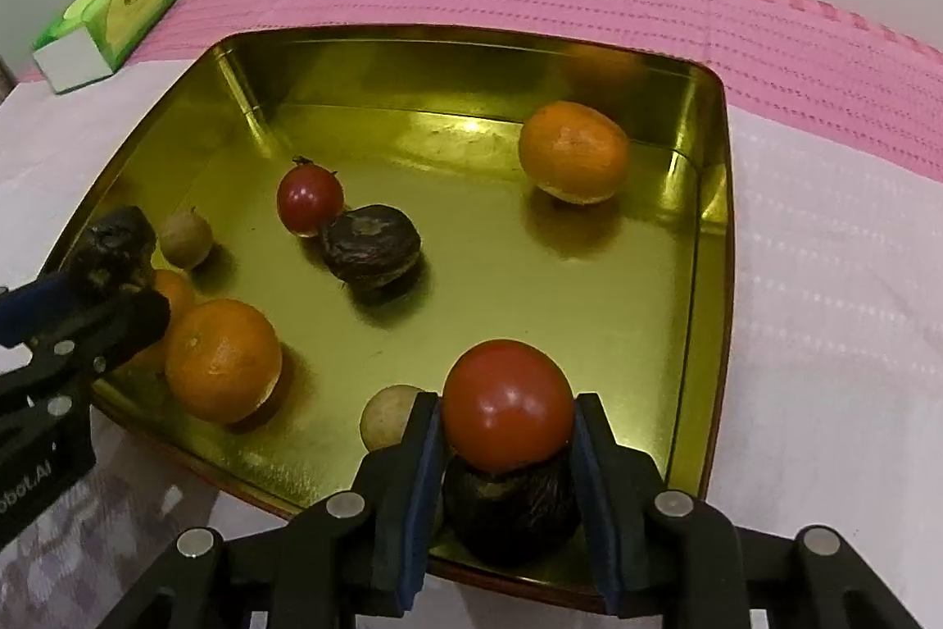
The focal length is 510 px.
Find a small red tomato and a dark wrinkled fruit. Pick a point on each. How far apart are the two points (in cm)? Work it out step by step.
Small red tomato: pixel (311, 197), depth ≈ 18.1 cm
Dark wrinkled fruit: pixel (371, 245), depth ≈ 16.6 cm
Offset across the image ≈ 3.5 cm
Depth offset = 18.1 − 16.6 = 1.5 cm
Straight-line distance = √(offset across the image² + depth offset²) = √(3.5² + 1.5²) = 3.8 cm
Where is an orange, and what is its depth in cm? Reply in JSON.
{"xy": [225, 353], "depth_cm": 14.0}
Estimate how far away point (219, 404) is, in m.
0.138
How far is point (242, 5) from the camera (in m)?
0.327
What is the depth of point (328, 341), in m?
0.175
